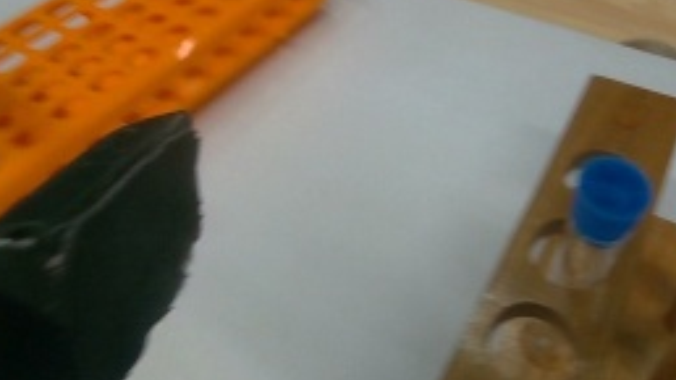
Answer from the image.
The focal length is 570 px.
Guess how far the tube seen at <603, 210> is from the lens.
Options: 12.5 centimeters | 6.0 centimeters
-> 12.5 centimeters
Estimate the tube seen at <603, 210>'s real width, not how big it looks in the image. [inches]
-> 0.5 inches
